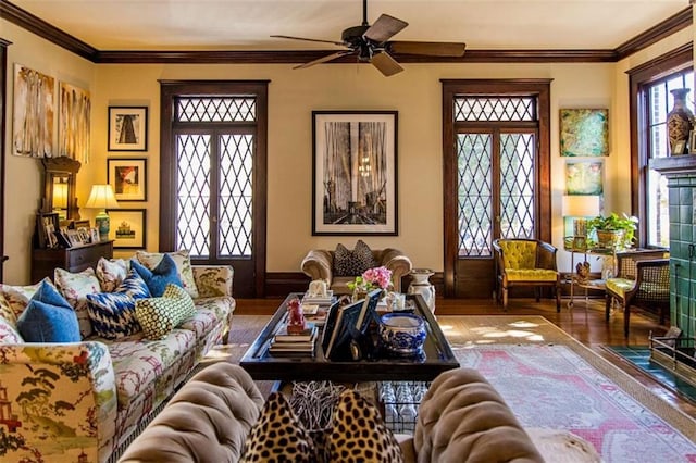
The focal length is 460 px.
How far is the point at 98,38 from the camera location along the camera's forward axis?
556 cm

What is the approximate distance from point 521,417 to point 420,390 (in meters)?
0.61

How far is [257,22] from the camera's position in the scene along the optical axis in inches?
196

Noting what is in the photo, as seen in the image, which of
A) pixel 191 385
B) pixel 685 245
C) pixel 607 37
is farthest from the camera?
pixel 607 37

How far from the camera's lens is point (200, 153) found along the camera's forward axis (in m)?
6.14

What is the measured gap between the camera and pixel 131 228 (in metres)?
6.10

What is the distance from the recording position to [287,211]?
19.9 ft

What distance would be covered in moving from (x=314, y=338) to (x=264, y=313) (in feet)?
9.57

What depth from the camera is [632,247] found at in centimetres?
573

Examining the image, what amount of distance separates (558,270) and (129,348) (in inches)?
209

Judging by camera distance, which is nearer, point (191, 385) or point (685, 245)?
point (191, 385)

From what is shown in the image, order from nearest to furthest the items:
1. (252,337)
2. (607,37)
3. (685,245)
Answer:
(685,245)
(252,337)
(607,37)

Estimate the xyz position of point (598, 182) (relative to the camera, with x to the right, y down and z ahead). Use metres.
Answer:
(3.29, -0.65, 6.02)

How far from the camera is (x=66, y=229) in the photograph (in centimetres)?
513

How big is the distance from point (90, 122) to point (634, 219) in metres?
6.92

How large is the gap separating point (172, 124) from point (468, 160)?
397 centimetres

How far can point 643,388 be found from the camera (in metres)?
3.12

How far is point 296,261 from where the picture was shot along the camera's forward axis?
607 cm

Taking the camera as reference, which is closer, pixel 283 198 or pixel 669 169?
pixel 669 169

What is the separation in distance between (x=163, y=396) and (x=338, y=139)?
4.10m

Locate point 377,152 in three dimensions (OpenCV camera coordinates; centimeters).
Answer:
(39, -104, 602)

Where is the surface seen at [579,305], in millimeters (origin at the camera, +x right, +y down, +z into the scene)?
(2848, 918, 5648)

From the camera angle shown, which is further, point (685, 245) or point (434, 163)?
point (434, 163)
